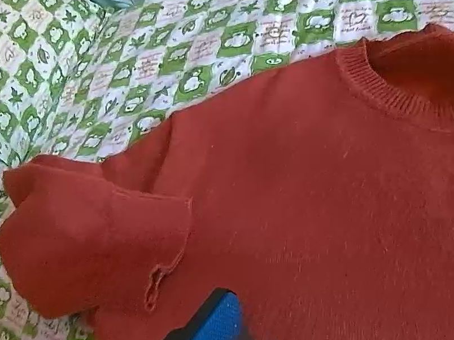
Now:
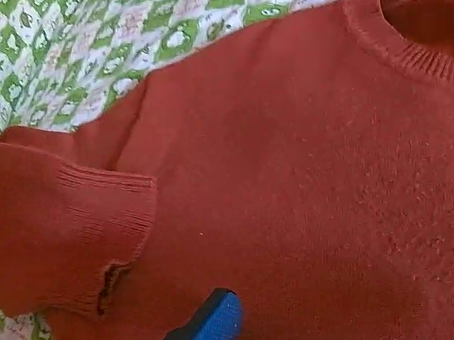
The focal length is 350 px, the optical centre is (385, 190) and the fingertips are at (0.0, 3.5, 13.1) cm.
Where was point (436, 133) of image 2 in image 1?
[415, 160]
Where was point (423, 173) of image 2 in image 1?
[406, 193]
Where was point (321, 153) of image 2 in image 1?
[323, 180]
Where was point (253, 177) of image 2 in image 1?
[271, 200]
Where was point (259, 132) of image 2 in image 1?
[272, 164]
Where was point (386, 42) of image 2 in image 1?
[372, 87]
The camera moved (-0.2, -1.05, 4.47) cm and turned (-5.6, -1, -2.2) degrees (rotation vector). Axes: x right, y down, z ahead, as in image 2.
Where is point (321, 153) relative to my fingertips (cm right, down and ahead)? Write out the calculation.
Match in image 1: (323, 180)
Lens distortion: too large to triangulate
Depth by eye ≈ 15.9 cm
Right of the camera = (x - centre x) × depth / focal length = (321 - 385) × 15.9 / 350 = -2.9 cm
Down from the camera = (y - centre y) × depth / focal length = (153 - 190) × 15.9 / 350 = -1.7 cm
Offset = (right, down, depth) - fingertips = (-2.9, -1.7, 15.9) - (0.0, 3.5, 13.1) = (-2.9, -5.2, 2.8) cm
Would closing now pinch that exact spot? no
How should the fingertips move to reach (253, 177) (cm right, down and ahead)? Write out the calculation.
Match in image 1: (271, 200)
Lens distortion: small
Without the rotation = (271, 200) rotated by (5.6, 1, 2.2) degrees = (278, 162)
Shift in x = 278 - 253 = 25 px
Pixels from centre = 278 - 385 = -107 px
Depth = (focal length × move right - pixels from centre × move ahead) / shift = (350 × (-0.2) - (-107) × 4.47) / 25 = (-70 - (-478.29)) / 25 = 408.29 / 25 = 16.3 cm
Right of the camera ≈ -6.5 cm
Down from the camera ≈ -0.6 cm
Offset = (right, down, depth) - fingertips = (-6.5, -0.6, 16.3) - (0.0, 3.5, 13.1) = (-6.5, -4.1, 3.2) cm
Would closing now pinch that exact spot? no
